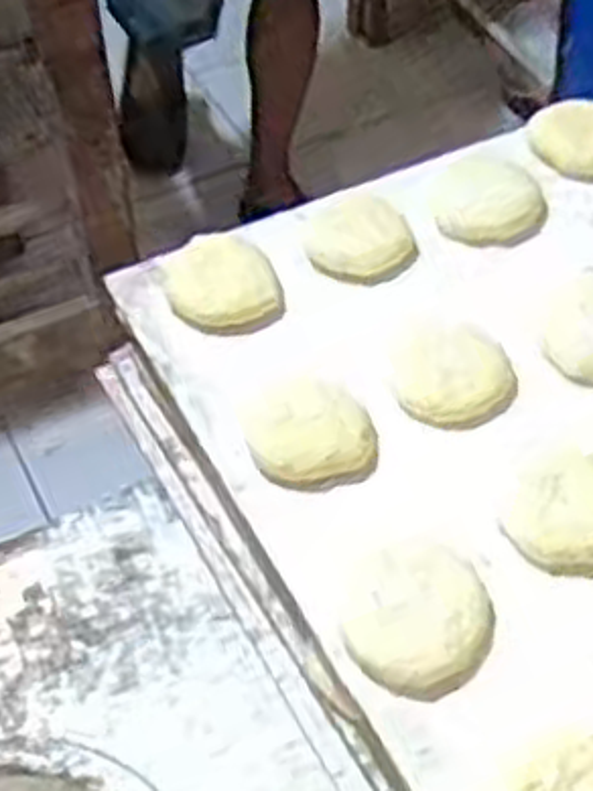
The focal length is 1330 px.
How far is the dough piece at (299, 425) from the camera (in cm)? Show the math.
Edge pixels: (242, 433), (377, 433)
Physical size ≈ 7.4 cm
Size in the image = 377 − 242 = 135 px
Distance = focal length × physical size ÷ size in the image = 1330 × 7.4 ÷ 135 = 72.9 cm
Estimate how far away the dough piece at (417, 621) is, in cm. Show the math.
Edge pixels: (419, 541), (419, 701)
Physical size ≈ 7.8 cm
Size in the image = 701 − 541 = 160 px
Distance = focal length × physical size ÷ size in the image = 1330 × 7.8 ÷ 160 = 64.8 cm
